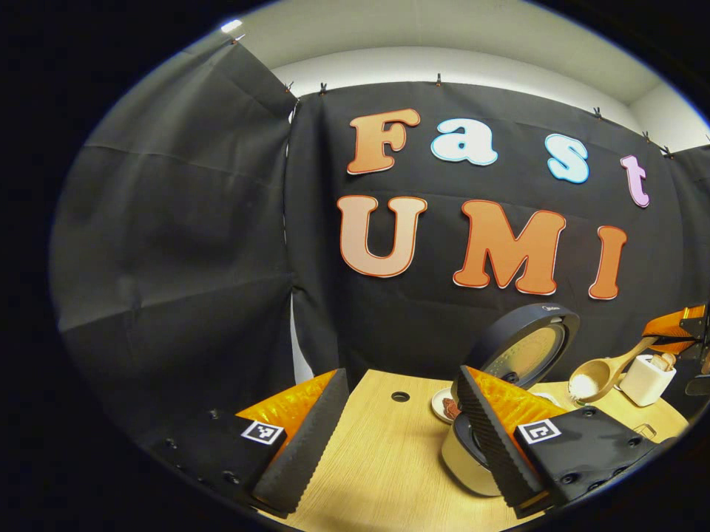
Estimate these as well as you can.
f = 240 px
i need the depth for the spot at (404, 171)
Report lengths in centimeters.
76 centimeters.
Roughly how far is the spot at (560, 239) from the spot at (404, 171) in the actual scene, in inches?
24 inches.
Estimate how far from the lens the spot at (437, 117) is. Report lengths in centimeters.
69 centimeters.
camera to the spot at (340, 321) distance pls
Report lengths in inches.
40 inches.
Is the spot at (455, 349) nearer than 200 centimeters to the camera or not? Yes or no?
Yes.
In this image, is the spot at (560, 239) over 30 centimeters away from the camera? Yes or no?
Yes.
